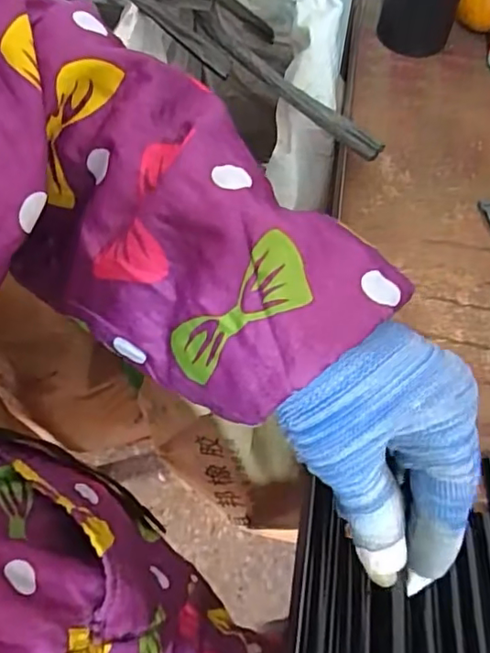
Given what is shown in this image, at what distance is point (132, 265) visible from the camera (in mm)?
233

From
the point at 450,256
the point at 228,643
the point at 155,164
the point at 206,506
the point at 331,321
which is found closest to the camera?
the point at 331,321

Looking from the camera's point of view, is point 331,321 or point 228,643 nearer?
point 331,321

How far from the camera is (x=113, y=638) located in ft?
1.022

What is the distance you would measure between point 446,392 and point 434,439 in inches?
0.66

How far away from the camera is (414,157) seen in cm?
42.1

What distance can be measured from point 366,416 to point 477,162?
296 mm

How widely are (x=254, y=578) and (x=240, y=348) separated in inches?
29.55

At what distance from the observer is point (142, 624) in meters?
0.329

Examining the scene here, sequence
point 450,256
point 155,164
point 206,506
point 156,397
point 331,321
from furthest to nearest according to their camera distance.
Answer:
1. point 206,506
2. point 156,397
3. point 450,256
4. point 155,164
5. point 331,321

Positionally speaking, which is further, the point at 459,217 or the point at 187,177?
the point at 459,217

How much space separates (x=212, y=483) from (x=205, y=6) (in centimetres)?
52.4

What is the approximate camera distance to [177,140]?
23.7cm

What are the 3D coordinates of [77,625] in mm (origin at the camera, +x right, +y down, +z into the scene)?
(-79, 140, 298)

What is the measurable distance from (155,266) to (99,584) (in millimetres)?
178

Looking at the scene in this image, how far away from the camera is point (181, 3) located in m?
0.455

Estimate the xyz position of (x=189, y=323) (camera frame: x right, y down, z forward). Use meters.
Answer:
(-0.022, -0.002, 0.229)

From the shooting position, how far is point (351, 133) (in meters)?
0.399

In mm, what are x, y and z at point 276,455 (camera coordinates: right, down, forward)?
(39, 154, 727)

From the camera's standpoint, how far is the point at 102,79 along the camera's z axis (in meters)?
0.231

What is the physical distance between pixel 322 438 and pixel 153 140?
0.136 meters

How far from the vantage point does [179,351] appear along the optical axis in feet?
0.774
